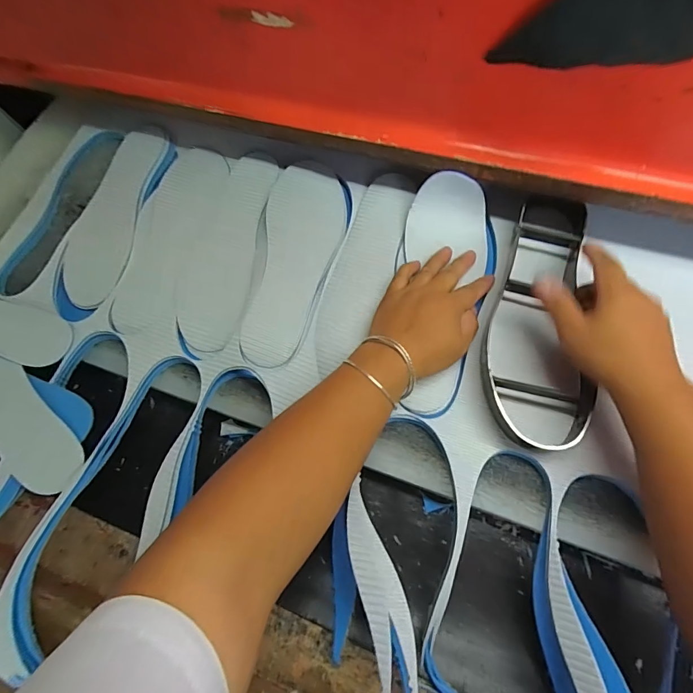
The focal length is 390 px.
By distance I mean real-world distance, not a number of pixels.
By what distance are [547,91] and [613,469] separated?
0.327m

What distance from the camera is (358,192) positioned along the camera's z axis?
0.467 m

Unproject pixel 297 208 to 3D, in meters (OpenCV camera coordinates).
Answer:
(-0.058, -0.163, 0.461)

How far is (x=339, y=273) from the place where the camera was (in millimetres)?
436

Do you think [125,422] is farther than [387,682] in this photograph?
Yes

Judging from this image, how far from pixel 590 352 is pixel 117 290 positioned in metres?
0.484

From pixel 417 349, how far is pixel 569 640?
24.0 cm

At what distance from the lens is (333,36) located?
0.347 metres

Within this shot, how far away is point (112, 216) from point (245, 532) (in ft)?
1.345

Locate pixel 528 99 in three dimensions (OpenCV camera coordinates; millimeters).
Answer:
(156, -212, 335)

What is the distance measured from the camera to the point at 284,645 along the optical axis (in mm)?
343

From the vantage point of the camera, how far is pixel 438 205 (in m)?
0.429

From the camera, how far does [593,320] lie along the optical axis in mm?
318

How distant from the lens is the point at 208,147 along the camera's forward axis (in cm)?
52.1

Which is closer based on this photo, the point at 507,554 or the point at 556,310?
the point at 556,310

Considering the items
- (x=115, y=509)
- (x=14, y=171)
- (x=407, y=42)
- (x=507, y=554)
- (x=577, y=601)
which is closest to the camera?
(x=577, y=601)

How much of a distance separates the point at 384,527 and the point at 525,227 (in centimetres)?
33.4

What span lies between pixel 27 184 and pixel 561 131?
25.52 inches

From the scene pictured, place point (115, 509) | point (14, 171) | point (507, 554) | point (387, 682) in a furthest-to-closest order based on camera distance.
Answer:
point (14, 171), point (115, 509), point (507, 554), point (387, 682)

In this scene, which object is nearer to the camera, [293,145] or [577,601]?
[577,601]

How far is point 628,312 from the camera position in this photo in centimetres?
31.2

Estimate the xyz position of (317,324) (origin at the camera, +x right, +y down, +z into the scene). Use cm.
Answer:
(-3.1, -2.3, 41.4)

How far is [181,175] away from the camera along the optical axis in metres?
0.502
